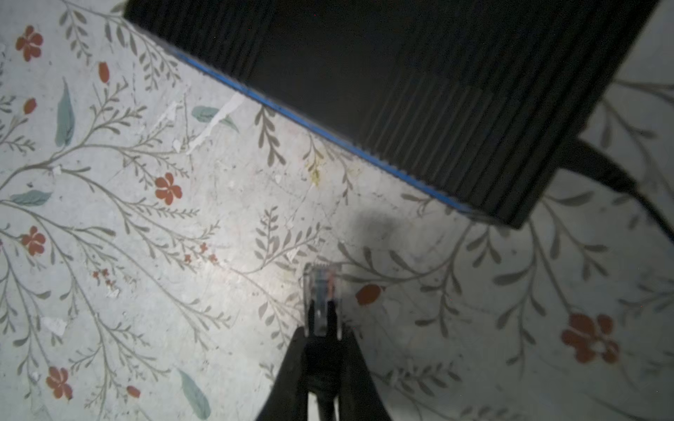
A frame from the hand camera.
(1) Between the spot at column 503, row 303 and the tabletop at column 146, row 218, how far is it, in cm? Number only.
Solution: 15.9
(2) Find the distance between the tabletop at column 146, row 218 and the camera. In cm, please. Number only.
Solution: 11.5
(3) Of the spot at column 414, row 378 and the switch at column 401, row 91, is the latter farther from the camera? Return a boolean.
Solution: false
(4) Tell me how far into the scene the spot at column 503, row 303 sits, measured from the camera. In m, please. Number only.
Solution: 0.090
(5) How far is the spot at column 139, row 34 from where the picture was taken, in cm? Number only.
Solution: 11.1
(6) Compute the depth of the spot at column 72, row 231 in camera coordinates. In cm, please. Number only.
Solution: 12.3
